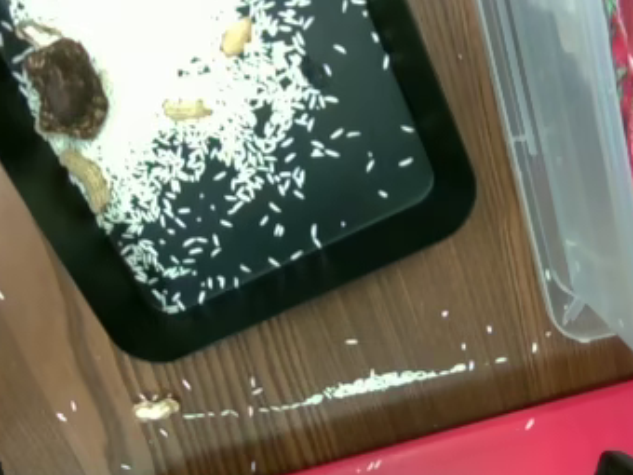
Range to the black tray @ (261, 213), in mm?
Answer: around 313mm
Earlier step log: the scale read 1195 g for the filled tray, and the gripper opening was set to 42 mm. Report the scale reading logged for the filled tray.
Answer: 1195 g
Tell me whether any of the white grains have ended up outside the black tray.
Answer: Yes, some are outside it.
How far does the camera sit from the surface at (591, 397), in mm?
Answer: around 346mm
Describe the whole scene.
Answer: A black tray with rounded corners sits on a brown wood-grain surface, holding white rice, several peanuts in their shells and a dark brown rough-looking object. More rice is spilled on the surface, including a line of grains below the tray with a peanut-like piece near its left end. A clear plastic container is at the right, and something flat and red lies along the bottom right.
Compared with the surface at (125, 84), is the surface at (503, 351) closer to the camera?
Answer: nope
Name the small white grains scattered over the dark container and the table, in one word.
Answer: Rice
